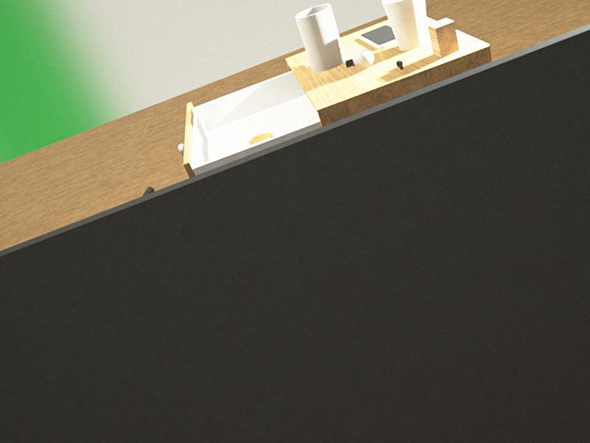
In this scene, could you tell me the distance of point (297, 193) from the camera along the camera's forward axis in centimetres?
84.6

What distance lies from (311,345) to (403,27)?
62.2 cm

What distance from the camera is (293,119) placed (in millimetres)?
1283

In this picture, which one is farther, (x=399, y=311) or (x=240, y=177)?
(x=399, y=311)

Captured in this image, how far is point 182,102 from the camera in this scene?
5.493 metres

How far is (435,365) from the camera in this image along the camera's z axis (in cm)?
105.2

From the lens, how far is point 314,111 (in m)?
1.282

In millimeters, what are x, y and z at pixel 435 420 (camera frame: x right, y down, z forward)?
(272, 385, 1118)

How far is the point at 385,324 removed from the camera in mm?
987

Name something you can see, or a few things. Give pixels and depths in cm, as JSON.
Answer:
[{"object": "block", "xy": [443, 38], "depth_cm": 102.0}, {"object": "mug", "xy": [321, 38], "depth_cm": 116.0}]

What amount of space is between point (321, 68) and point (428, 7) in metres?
4.805

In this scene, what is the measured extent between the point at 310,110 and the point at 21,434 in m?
0.848

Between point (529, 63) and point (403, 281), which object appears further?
point (403, 281)

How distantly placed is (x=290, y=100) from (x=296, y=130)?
1.247 feet

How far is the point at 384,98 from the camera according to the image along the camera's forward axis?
102.2cm

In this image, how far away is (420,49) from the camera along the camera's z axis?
1.114 metres

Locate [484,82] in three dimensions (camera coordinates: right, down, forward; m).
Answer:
(0.268, -0.197, 0.818)

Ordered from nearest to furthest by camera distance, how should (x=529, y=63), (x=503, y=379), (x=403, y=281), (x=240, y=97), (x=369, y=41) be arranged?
(x=529, y=63)
(x=403, y=281)
(x=503, y=379)
(x=369, y=41)
(x=240, y=97)
